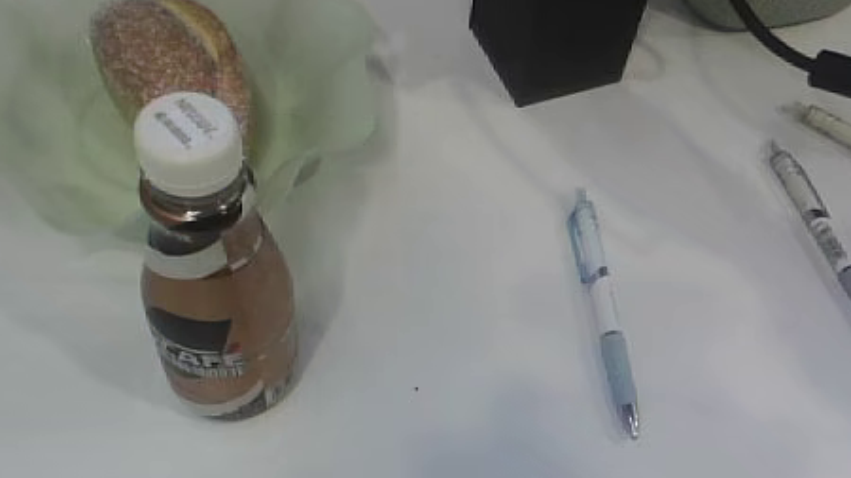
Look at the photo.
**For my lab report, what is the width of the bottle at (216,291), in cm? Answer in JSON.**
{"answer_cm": 4.9}

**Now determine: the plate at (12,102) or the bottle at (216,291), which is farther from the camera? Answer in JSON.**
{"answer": "plate"}

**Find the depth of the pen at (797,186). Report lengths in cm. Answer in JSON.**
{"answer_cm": 53.5}

